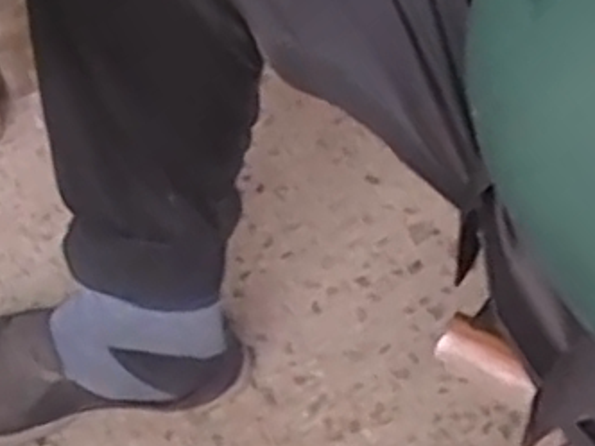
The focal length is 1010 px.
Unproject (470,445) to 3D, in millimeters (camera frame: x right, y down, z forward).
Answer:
(127, 167, 781)

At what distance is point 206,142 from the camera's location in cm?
60.7

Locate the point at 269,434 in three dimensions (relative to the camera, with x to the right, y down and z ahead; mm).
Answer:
(-23, 163, 783)

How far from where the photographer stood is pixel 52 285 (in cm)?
84.5

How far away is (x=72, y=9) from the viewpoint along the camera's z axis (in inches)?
21.37

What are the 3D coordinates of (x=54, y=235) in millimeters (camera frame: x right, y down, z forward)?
(-217, 11, 880)

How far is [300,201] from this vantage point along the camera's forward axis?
90.3 cm

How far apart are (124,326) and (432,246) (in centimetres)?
30.0

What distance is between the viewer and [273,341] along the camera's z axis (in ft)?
2.697

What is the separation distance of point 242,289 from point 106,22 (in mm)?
349

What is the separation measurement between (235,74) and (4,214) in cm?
37.4

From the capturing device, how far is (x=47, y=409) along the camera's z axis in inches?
28.59

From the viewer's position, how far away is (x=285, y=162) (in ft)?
3.042

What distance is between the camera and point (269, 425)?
78.7 cm

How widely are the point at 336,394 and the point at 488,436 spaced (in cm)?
11.7

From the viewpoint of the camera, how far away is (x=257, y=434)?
78.2 cm
